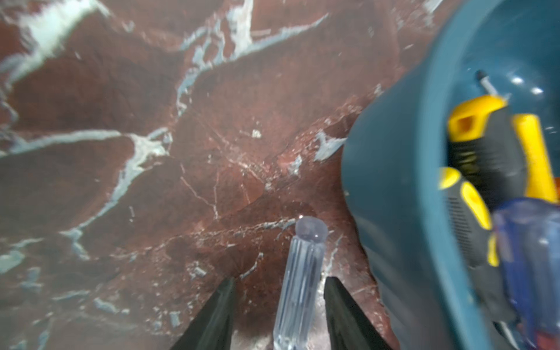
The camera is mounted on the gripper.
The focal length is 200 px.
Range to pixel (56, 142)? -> 88mm
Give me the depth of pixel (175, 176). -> 95mm
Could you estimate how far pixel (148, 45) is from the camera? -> 94mm
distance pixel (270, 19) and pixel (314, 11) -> 25mm
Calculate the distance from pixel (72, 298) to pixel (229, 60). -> 128mm
